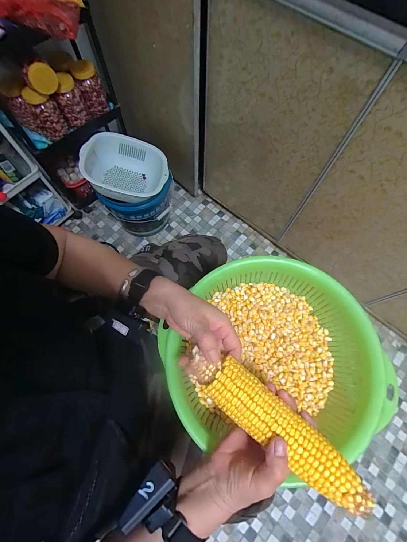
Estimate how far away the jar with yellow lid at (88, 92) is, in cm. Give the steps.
Opposite edges: (77, 60), (102, 114)
Physical size ≈ 20.1 cm
Size in the image = √((102 − 77)² + (114 − 60)²) = 60 px
Focal length ≈ 250 px
Depth = focal length × physical size ÷ size in the image = 250 × 20.1 ÷ 60 = 83.8 cm
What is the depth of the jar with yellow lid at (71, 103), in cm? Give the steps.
Opposite edges: (56, 72), (82, 125)
Physical size ≈ 19.4 cm
Size in the image = √((82 − 56)² + (125 − 72)²) = 59 px
Depth = focal length × physical size ÷ size in the image = 250 × 19.4 ÷ 59 = 82.2 cm
